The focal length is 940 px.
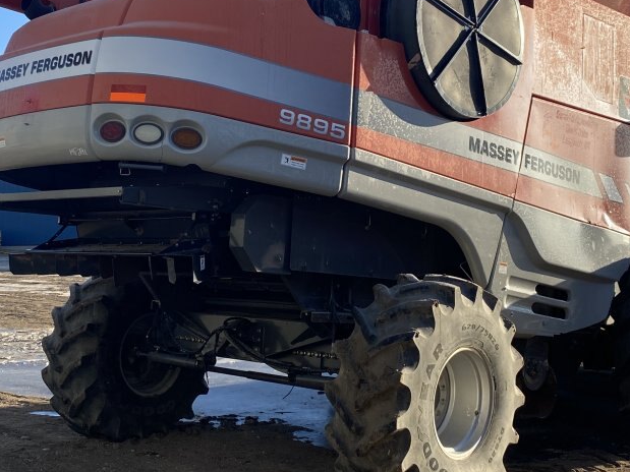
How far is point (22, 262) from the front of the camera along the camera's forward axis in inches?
236

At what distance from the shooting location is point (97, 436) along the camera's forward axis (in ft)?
21.8

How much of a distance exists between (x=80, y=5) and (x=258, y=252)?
1.69m

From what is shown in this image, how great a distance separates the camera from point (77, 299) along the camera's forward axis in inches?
260

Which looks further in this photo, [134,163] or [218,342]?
[218,342]

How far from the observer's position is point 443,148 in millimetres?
5323

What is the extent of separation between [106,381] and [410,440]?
8.83ft

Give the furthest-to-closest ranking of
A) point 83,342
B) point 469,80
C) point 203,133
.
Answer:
1. point 83,342
2. point 469,80
3. point 203,133

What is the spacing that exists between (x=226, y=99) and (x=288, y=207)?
790mm

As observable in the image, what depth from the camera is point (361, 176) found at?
16.4 feet

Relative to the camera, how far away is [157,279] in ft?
20.2

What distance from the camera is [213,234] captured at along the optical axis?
5140 mm

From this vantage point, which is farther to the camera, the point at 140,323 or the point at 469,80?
the point at 140,323

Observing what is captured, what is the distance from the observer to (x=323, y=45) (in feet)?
16.1

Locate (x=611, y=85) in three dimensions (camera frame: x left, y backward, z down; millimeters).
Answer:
(-2147, -6838, -1095)

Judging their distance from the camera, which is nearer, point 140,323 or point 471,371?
point 471,371

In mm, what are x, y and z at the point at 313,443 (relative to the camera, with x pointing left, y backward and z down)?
(12, -6851, 1467)

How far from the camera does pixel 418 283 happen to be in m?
4.97

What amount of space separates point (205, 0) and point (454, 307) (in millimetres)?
2022

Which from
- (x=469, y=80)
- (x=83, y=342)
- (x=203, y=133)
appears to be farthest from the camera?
(x=83, y=342)

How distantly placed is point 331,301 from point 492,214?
3.67 ft

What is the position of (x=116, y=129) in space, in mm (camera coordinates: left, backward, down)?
(988, -4628, -531)

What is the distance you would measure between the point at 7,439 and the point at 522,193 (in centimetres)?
395
